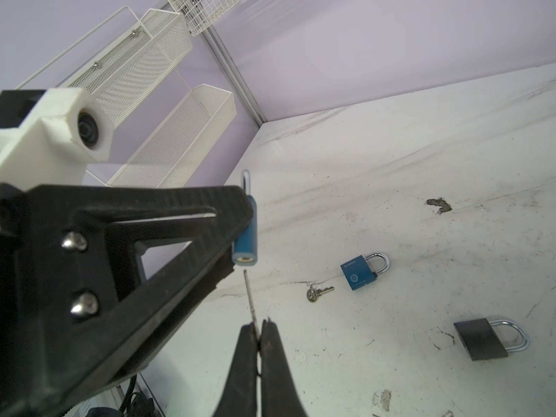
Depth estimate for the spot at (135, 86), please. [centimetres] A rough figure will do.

41 cm or so.

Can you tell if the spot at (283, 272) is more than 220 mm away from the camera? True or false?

True

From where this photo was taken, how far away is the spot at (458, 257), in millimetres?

311 mm, roughly.

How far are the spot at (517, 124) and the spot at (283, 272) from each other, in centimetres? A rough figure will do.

approx 41 cm

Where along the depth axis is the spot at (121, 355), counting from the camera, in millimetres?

It's roughly 68 mm from the lens.

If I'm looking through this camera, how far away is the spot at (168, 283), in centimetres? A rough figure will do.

8 cm.

